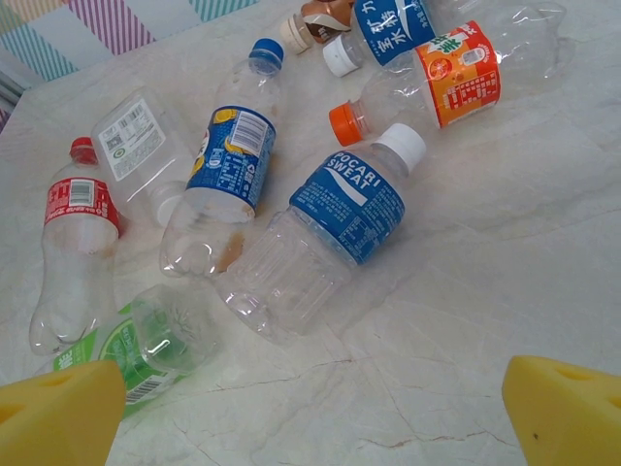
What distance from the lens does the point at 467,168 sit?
265 mm

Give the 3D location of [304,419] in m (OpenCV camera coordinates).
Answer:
(-0.001, 0.116, 0.237)

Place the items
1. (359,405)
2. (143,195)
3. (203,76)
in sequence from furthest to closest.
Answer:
1. (203,76)
2. (143,195)
3. (359,405)

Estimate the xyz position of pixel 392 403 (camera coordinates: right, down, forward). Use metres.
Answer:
(0.050, 0.099, 0.221)

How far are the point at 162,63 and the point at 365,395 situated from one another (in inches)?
19.06

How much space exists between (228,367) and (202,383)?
0.078 feet

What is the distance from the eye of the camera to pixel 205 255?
26.8cm

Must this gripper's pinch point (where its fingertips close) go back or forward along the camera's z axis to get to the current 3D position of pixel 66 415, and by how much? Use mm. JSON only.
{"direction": "back", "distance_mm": 20}

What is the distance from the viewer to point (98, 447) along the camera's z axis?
0.273 feet

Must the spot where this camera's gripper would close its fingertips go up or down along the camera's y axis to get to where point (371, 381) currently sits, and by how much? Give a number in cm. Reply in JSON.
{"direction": "down", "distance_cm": 5.4}

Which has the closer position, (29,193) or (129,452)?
(129,452)

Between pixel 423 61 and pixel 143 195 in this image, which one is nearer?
pixel 423 61

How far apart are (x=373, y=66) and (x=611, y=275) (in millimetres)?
242

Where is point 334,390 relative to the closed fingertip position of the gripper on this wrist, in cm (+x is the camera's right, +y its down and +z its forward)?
(1.6, 6.3, 14.5)

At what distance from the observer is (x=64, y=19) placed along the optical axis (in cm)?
55.3

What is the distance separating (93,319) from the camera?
0.304 m

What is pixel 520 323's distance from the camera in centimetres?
21.2

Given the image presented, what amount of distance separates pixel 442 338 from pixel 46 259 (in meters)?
0.328

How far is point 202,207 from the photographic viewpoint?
28.5 cm

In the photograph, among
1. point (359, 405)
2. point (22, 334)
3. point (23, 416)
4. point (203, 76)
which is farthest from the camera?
point (203, 76)

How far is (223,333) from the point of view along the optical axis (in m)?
0.288

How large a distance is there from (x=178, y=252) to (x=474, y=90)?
0.224m

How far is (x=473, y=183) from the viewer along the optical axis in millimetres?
259

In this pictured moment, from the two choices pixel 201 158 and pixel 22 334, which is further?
pixel 22 334

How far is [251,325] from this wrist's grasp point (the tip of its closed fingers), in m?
0.128

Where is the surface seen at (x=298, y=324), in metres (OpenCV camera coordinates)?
(-0.005, 0.055, 0.232)

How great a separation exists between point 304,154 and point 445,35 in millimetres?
139
